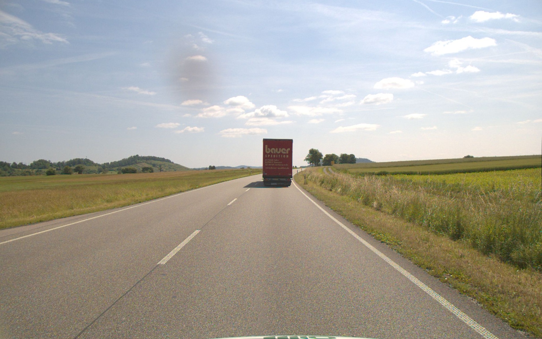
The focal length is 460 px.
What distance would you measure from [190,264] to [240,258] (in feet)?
3.11

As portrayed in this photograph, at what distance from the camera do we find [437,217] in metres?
12.2

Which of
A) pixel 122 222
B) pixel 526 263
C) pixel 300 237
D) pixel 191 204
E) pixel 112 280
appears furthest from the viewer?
pixel 191 204

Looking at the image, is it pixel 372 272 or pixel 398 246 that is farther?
pixel 398 246

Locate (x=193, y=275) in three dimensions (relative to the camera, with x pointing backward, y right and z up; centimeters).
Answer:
(-657, -118, -149)

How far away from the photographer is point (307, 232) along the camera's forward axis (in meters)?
11.0

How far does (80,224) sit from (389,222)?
343 inches

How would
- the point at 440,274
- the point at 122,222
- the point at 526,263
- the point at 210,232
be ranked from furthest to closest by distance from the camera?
the point at 122,222, the point at 210,232, the point at 526,263, the point at 440,274

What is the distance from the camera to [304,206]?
18899 mm

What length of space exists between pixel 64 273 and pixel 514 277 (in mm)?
6460

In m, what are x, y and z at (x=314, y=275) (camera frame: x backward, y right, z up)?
(-6.60, 0.57, -1.49)

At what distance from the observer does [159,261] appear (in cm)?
746

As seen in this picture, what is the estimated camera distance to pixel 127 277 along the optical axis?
638 cm

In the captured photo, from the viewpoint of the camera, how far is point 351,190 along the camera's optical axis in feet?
88.0

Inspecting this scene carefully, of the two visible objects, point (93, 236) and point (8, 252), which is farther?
point (93, 236)

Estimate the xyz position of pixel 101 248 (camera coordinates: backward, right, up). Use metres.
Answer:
(-8.76, -3.35, -1.49)

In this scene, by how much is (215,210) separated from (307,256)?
29.6 feet

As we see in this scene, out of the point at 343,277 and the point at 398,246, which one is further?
the point at 398,246

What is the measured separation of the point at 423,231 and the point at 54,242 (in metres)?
8.38

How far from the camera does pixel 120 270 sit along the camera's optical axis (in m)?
6.81

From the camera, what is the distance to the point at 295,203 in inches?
807

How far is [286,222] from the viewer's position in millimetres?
12981

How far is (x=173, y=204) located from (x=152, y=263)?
13041 millimetres
